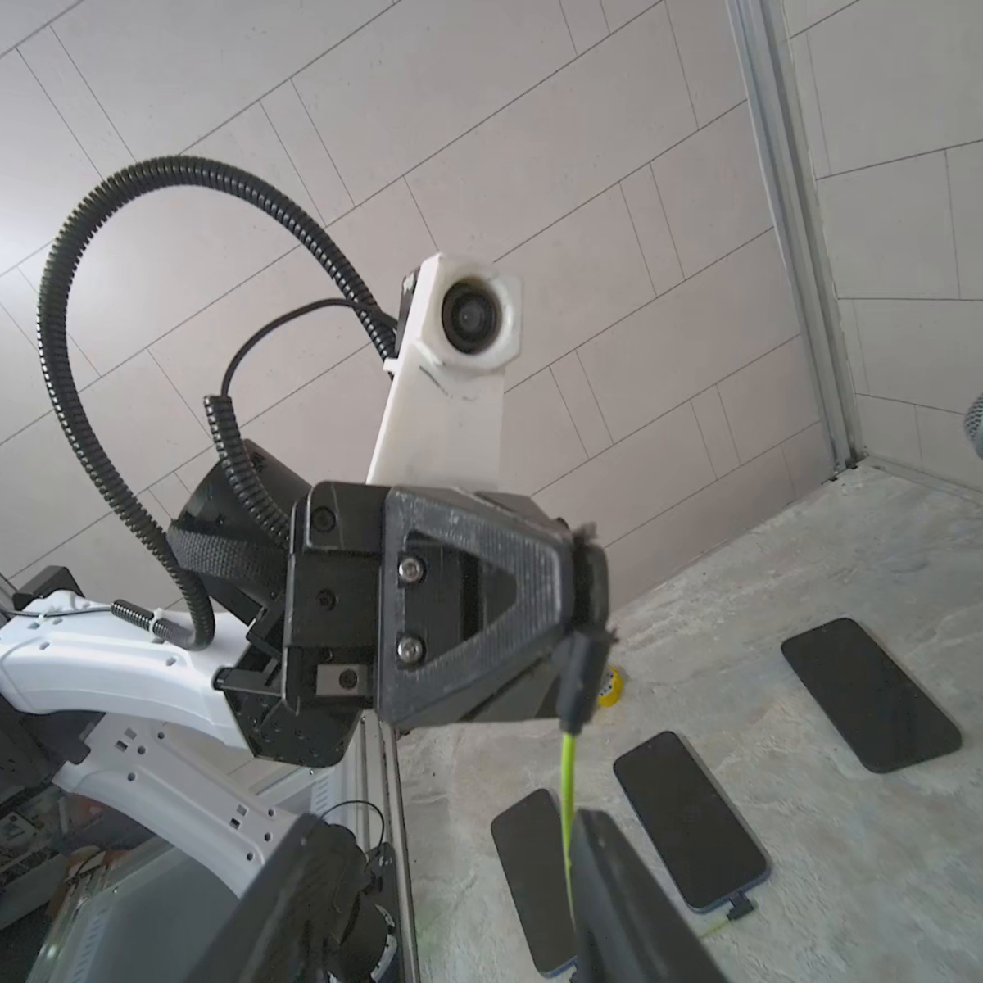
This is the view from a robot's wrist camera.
1. Looking at the unplugged phone located at x=884, y=714, how wide is it? Write numbers in words.
Seventy-seven millimetres.
